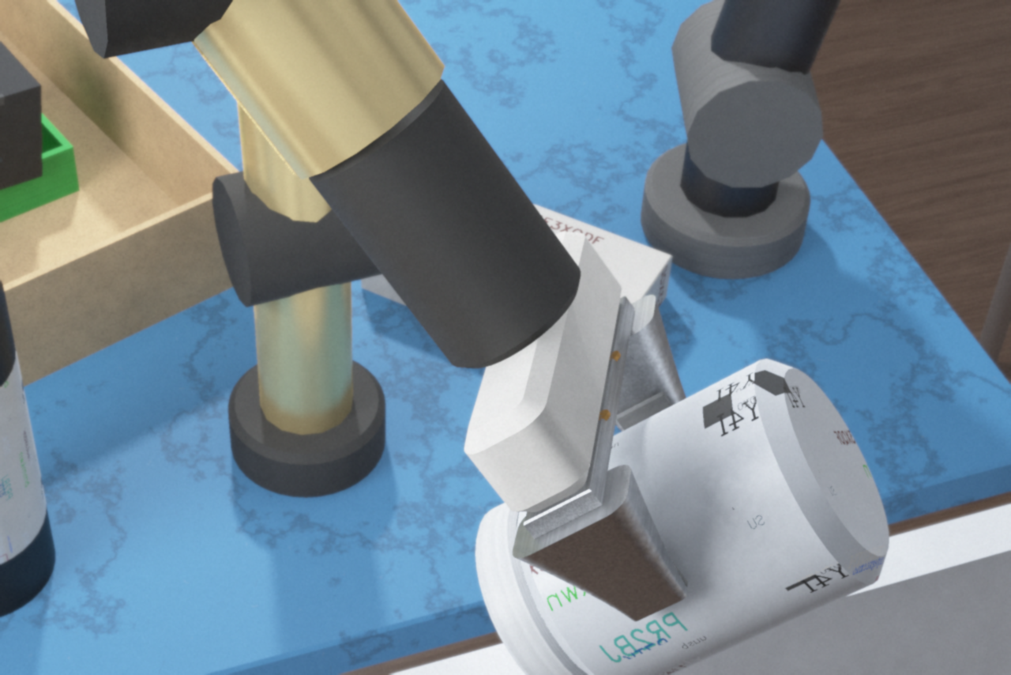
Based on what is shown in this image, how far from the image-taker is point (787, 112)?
41.45 inches

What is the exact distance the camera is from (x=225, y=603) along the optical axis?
37.05 inches

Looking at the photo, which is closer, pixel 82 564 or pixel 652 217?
pixel 82 564

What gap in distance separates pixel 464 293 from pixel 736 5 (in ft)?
1.946

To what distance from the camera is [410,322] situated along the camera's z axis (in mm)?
1095

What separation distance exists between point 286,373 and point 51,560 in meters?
0.155

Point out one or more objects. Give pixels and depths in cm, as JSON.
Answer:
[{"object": "jar", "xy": [723, 519], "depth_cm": 50.4}]

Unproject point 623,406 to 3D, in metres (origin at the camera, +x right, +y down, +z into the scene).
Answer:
(0.037, 0.022, 0.572)

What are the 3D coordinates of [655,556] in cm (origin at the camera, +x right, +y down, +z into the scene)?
(4.0, 5.9, 49.0)

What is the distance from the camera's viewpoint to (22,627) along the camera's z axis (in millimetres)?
924

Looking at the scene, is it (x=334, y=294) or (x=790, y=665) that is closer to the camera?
(x=790, y=665)

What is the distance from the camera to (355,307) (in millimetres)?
1103

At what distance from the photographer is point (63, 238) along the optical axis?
112.9 cm

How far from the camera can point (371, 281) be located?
1.106m

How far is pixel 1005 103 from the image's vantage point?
2629mm

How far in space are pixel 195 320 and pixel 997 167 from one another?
5.545ft

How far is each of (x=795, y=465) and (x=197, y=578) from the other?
52.1 cm

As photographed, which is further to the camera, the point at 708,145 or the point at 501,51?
the point at 501,51
